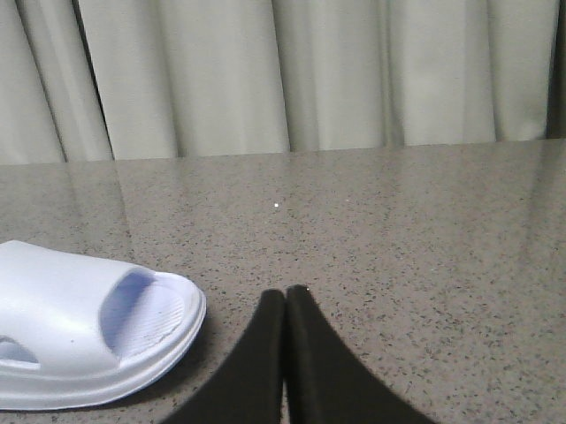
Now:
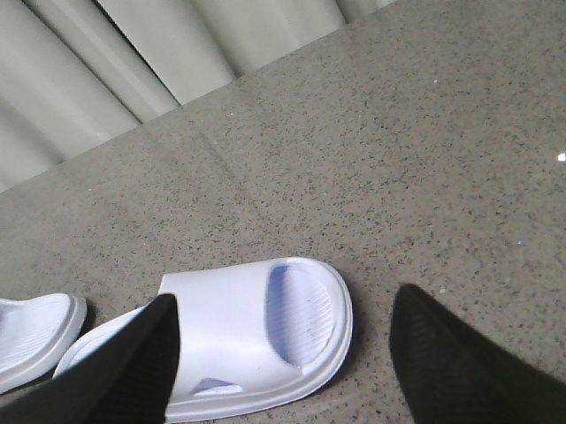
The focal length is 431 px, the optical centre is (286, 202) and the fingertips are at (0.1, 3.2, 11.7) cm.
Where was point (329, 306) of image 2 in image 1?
[179, 315]
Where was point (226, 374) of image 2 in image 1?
[31, 338]
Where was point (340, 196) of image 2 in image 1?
[233, 252]
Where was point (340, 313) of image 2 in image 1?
[189, 316]
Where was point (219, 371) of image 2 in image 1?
[24, 332]
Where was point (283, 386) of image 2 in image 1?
[90, 376]
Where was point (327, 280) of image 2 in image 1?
[189, 291]
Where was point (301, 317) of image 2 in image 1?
[144, 326]
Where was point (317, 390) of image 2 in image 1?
[125, 398]
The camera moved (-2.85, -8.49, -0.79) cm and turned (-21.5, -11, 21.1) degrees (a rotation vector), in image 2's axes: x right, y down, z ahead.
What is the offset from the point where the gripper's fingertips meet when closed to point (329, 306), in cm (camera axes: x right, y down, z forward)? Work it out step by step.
Same point in image 1: (179, 315)
Lens distortion: small
Without the rotation = (179, 315) rotated by (21.5, 11, -21.1) degrees = (281, 167)
Parallax in y = 167 − 306 = -139 px
Pixels from centre = 167 − 202 = -35 px
Depth = (focal length × move down − pixels from centre × move ahead) / parallax = (431 × (-8.49) − (-35) × (-0.79)) / (-139) = (-3659.19 − 27.65) / (-139) = -3686.84 / (-139) = 26.5 cm
Right of the camera = (x − centre x) × depth / focal length = (329 − 286) × 26.5 / 431 = 2.6 cm
Down from the camera = (y − centre y) × depth / focal length = (306 − 202) × 26.5 / 431 = 6.4 cm
From the fingertips = (right, down, depth) − fingertips = (2.6, 6.4, 26.5) − (0.1, 3.2, 11.7) = (2.5, 3.2, 14.8) cm
Between the fingers? no
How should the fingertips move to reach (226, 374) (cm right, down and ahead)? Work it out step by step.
Same point in image 1: (31, 338)
Lens distortion: small
Without the rotation = (31, 338) rotated by (21.5, 11, -21.1) degrees = (173, 227)
Parallax in y = 227 − 374 = -147 px
Pixels from centre = 227 − 202 = 25 px
Depth = (focal length × move down − pixels from centre × move ahead) / parallax = (431 × (-8.49) − 25 × (-0.79)) / (-147) = (-3659.19 − (-19.75)) / (-147) = -3639.44 / (-147) = 24.8 cm
Right of the camera = (x − centre x) × depth / focal length = (226 − 286) × 24.8 / 431 = -3.5 cm
Down from the camera = (y − centre y) × depth / focal length = (374 − 202) × 24.8 / 431 = 9.9 cm
From the fingertips = (right, down, depth) − fingertips = (-3.5, 9.9, 24.8) − (0.1, 3.2, 11.7) = (-3.6, 6.7, 13.1) cm
Between the fingers? no
